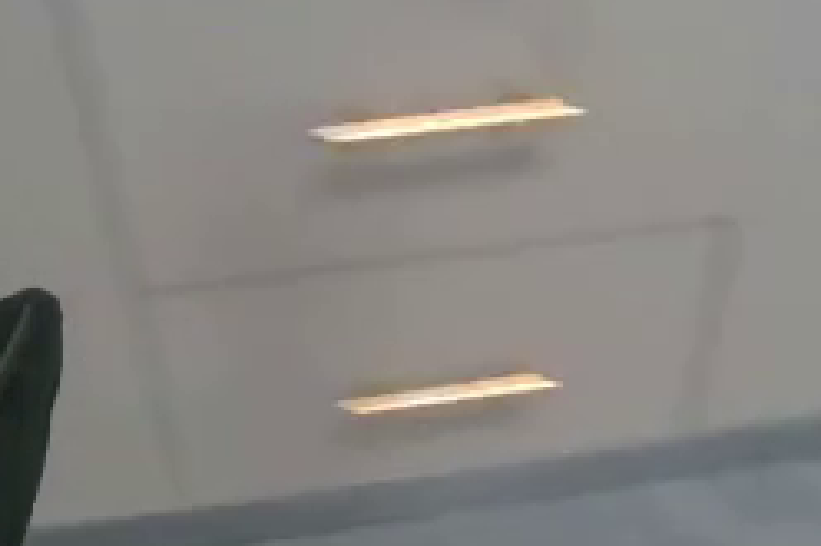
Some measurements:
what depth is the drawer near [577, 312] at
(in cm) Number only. 75.0
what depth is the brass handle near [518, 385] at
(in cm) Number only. 76.8
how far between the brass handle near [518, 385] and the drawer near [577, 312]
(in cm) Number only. 6.7
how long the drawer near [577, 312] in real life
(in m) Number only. 0.375
